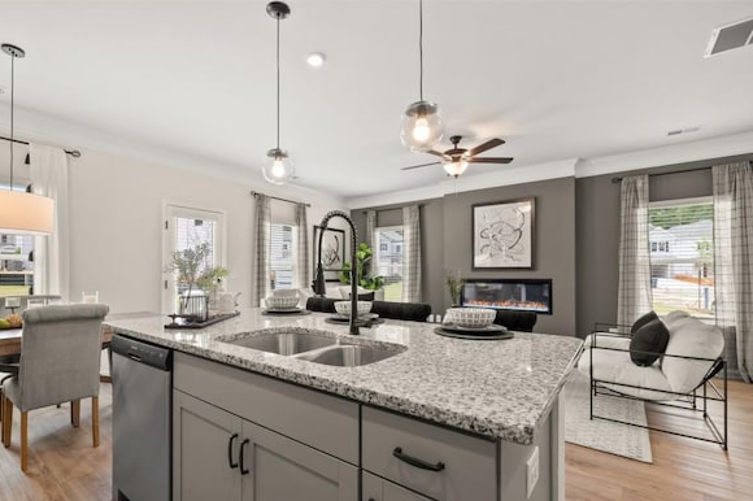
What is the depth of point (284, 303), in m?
2.416
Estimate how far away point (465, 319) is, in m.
1.619
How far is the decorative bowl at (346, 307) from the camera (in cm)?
195.8
